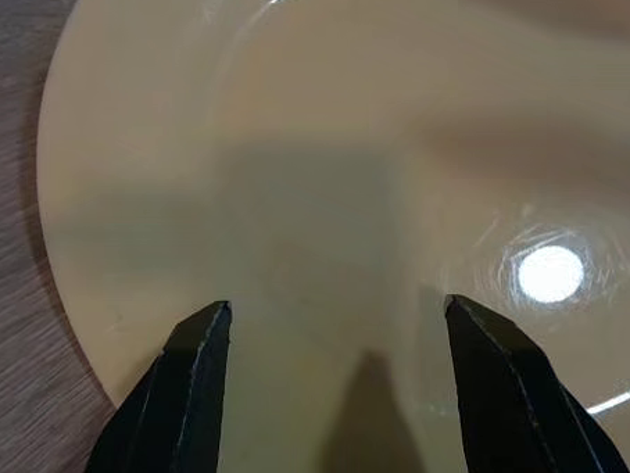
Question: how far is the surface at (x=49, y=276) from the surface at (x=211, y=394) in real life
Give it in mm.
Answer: 48 mm.

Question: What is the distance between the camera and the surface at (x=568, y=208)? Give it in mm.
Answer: 134 mm.

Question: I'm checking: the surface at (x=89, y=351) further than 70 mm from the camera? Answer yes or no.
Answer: Yes.

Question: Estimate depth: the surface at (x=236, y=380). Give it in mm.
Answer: 106 mm.

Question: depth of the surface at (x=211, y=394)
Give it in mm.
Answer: 89 mm.

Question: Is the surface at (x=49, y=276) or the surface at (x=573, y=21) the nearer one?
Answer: The surface at (x=49, y=276).

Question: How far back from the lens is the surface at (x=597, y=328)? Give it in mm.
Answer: 124 mm.

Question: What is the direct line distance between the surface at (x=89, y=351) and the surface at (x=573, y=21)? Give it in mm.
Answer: 146 mm.

